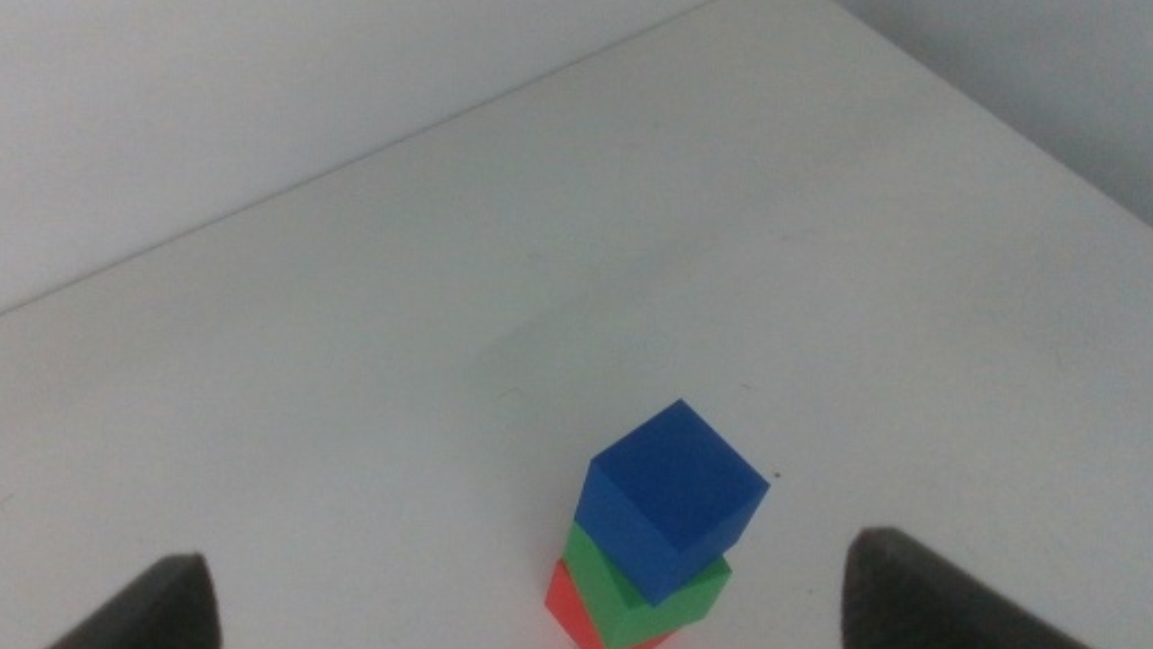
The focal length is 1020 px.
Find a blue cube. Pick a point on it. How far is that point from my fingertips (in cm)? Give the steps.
Where the fingertips would meet: at (547, 610), depth ~ 11.9 cm
Blue cube: at (672, 496), depth ~ 37.5 cm
Ahead = object depth - fingertip depth = 37.5 - 11.9 = 25.6 cm
Right of the fingertips ~ 5.4 cm
Down from the fingertips ~ 2.0 cm
Distance = sqrt(ahead**2 + right**2 + down**2) = sqrt(25.6**2 + 5.4**2 + 2.0**2) = 26.2 cm
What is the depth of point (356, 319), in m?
0.627
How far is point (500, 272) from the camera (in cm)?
65.8
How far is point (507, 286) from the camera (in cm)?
65.1
